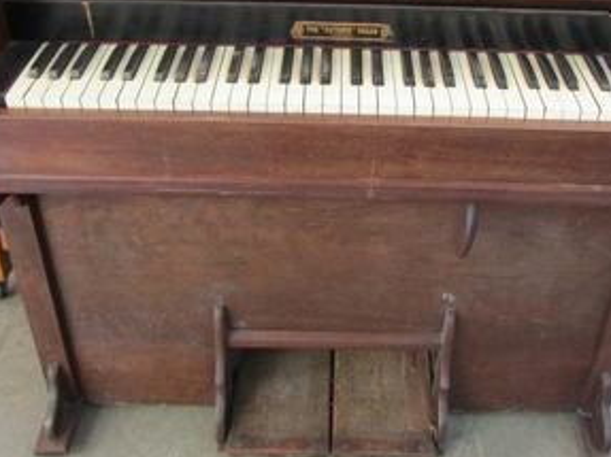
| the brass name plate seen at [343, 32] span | 0.14 m |
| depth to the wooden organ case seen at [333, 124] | 1.35 m |
